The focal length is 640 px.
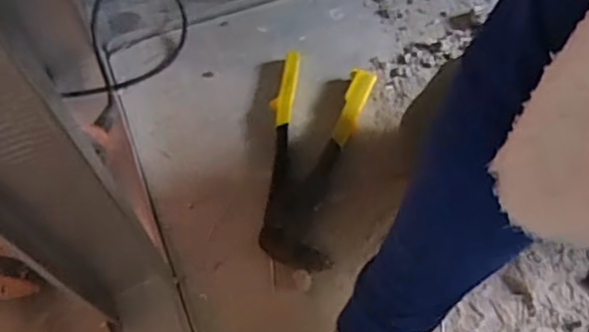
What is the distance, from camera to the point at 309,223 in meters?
0.687

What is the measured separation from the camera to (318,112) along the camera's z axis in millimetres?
757

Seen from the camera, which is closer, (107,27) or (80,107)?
(80,107)

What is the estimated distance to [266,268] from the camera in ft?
2.250

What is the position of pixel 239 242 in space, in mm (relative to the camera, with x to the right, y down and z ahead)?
(-59, 83, 694)

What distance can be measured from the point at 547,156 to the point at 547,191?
0.073 feet

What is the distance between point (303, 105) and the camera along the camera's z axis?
753mm

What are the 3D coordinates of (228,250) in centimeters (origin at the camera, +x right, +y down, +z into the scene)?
(-7.1, 9.0, 68.8)

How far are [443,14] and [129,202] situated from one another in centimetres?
45.3

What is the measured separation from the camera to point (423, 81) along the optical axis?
2.526 ft

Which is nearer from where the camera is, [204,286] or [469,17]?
[204,286]

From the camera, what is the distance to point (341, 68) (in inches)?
30.59

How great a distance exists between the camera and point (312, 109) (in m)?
0.756

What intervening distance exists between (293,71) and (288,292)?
0.837 ft

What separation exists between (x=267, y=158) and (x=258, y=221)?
0.077 meters

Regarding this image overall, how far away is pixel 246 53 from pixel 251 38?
0.072 feet

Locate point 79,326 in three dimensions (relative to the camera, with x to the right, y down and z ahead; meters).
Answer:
(-0.215, 0.160, 0.648)

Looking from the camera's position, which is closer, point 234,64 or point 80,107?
point 80,107

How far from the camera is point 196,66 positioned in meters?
0.768

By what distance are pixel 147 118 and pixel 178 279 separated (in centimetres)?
19.3

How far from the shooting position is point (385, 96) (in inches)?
29.94
